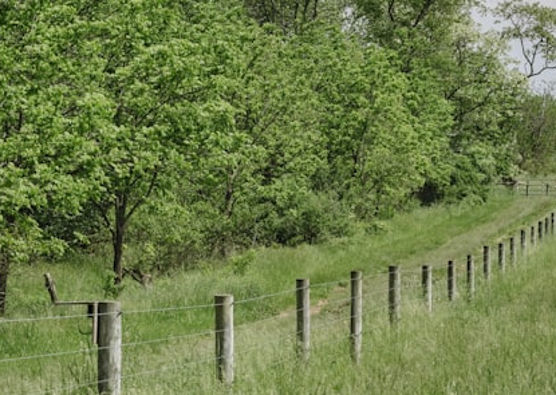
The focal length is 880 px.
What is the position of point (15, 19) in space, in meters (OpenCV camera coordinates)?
(-5.34, -3.63, 17.45)

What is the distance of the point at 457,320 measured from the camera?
12.8 metres

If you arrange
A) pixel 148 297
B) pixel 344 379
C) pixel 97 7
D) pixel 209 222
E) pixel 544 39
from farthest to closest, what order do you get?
1. pixel 544 39
2. pixel 209 222
3. pixel 97 7
4. pixel 148 297
5. pixel 344 379

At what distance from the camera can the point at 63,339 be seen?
41.3ft

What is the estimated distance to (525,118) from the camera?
7279 centimetres

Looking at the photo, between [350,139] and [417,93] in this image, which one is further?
[417,93]

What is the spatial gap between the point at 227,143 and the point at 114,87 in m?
2.94

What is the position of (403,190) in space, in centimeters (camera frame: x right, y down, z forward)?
(516, -26, 3723)

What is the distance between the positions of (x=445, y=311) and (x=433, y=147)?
26580mm

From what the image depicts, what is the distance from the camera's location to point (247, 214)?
85.2ft

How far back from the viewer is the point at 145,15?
20082mm

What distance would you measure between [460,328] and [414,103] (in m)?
28.3

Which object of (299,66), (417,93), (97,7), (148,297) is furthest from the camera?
(417,93)

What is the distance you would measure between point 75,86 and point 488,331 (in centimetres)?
1043

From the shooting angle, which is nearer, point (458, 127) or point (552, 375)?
point (552, 375)

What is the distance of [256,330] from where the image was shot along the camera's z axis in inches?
573

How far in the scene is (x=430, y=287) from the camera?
14370 mm

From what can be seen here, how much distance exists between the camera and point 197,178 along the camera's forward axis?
2267 cm

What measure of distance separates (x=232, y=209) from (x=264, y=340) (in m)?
13.4

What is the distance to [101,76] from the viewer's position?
18549 millimetres

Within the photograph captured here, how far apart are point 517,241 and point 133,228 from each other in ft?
36.3

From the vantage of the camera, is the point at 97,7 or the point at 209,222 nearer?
the point at 97,7

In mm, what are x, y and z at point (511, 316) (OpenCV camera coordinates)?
(3450, 1788, 13507)
